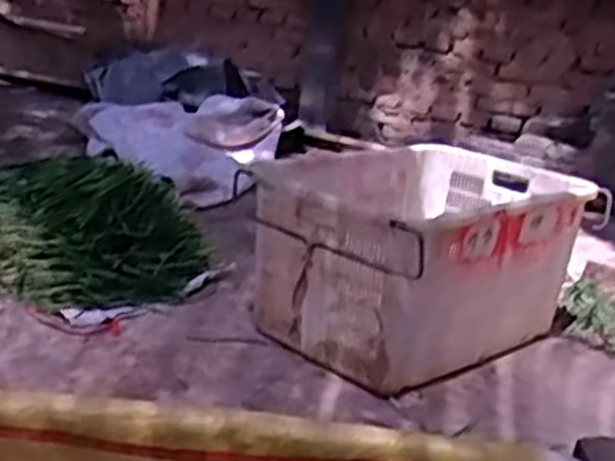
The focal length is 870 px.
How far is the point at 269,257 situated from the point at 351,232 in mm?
244

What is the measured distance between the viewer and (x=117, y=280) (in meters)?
1.91

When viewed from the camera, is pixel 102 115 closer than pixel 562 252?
No

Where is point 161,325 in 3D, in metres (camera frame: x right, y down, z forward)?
(-0.313, 0.203, 1.855)

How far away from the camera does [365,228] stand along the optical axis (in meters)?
1.48

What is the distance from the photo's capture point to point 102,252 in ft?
6.34

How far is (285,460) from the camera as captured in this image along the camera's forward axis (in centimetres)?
79.3

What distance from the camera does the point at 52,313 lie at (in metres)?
1.80

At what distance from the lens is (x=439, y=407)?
1.63m

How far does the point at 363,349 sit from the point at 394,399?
0.12 m

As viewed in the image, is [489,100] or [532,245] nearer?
[532,245]

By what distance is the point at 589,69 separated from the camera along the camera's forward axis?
2.35m

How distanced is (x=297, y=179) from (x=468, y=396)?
0.52 m

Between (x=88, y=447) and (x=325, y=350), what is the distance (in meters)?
0.92

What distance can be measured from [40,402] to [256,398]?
2.715ft

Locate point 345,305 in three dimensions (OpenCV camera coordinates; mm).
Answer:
(69, 138, 1610)

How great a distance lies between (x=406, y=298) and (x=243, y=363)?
36.7 cm

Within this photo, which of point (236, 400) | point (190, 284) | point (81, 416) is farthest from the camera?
point (190, 284)

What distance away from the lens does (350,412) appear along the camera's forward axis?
1553 millimetres

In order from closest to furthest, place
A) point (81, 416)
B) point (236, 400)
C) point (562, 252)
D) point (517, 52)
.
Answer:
point (81, 416) → point (236, 400) → point (562, 252) → point (517, 52)

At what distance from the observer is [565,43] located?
7.815 ft

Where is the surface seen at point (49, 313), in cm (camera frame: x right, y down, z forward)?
(-53.7, 17.3, 180.0)
